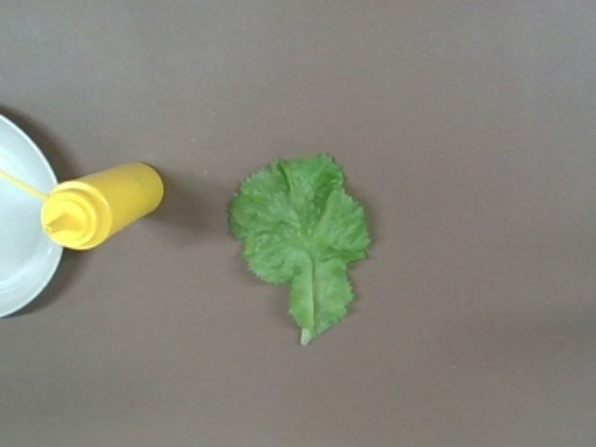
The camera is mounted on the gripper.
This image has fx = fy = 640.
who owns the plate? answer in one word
unknown
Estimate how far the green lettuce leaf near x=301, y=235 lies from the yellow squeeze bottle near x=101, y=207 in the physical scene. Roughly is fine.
18 centimetres.
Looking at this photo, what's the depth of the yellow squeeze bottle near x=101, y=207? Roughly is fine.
44 centimetres.
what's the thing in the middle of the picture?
it's a green leaf that looks like lettuce.
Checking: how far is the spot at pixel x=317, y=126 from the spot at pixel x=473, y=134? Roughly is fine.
13 centimetres.
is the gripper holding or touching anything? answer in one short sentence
no gripper is visible in the photo, and nothing looks like it's being held.
